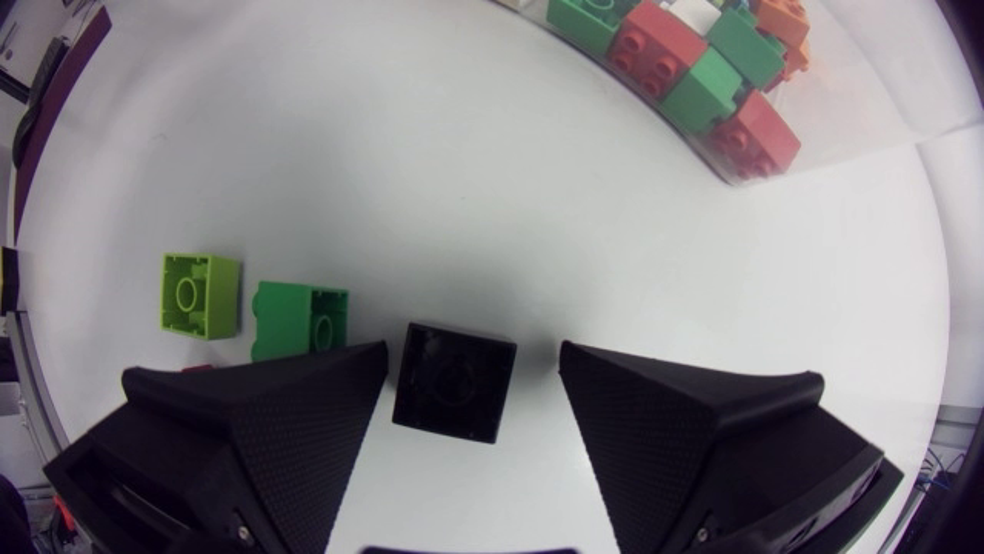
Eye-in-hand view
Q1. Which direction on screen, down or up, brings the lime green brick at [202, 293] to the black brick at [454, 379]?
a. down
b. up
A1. a

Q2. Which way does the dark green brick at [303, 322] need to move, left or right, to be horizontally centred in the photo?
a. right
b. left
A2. a

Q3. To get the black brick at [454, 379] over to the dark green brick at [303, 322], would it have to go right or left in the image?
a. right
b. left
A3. b

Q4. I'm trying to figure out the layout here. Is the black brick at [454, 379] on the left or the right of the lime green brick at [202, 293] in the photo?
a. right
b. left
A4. a

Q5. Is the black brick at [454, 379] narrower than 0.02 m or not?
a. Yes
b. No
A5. b

